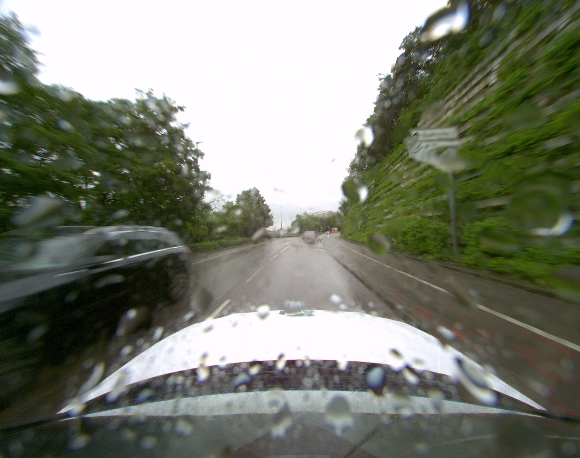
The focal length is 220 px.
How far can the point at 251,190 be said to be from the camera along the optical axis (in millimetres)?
37565

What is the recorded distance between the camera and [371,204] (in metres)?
24.1

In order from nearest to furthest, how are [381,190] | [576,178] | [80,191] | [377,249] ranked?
1. [576,178]
2. [80,191]
3. [377,249]
4. [381,190]

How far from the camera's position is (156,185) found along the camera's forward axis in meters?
8.66

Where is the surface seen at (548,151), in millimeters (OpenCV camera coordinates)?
(6218, -1842, 5302)

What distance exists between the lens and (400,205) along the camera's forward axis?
12.3 meters

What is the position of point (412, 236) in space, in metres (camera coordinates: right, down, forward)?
(5.03, 0.36, 9.20)

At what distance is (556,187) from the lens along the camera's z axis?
5002 millimetres

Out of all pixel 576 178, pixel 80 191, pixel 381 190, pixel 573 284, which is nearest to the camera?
pixel 573 284

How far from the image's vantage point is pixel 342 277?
6923 millimetres

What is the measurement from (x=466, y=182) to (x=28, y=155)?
520 inches

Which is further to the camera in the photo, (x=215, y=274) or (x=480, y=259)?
(x=215, y=274)

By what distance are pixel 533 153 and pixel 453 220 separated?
2968 millimetres

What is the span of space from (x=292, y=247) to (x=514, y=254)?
14.9 m

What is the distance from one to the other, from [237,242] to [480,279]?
1907cm

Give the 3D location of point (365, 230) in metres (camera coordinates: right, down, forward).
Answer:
(7.72, 0.34, 23.27)

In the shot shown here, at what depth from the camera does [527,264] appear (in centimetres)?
472

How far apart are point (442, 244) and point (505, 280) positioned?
330 cm

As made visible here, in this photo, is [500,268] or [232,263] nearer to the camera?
[500,268]

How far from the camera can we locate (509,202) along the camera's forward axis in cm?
622

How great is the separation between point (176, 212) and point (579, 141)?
45.8 feet

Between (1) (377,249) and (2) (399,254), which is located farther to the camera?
(1) (377,249)

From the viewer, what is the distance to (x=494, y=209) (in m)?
7.07
